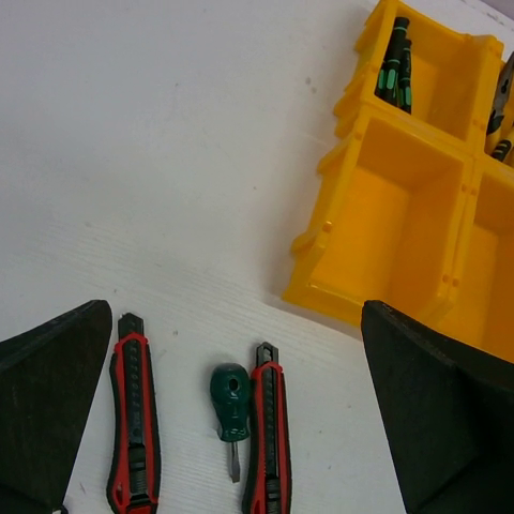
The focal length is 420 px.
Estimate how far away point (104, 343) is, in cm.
14.5
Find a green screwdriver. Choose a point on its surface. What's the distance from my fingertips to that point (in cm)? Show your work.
Where the fingertips would meet: pixel (234, 308), depth ≈ 14.9 cm
Green screwdriver: pixel (231, 404), depth ≈ 32.6 cm
Ahead = object depth - fingertip depth = 32.6 - 14.9 = 17.7 cm
Right of the fingertips ≈ -0.9 cm
Down from the fingertips ≈ 9.4 cm
Total distance = √(ahead² + right² + down²) = √(17.7² + (-0.9)² + 9.4²) = 20.1 cm
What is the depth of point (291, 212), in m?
0.40
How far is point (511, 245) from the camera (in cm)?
44.3
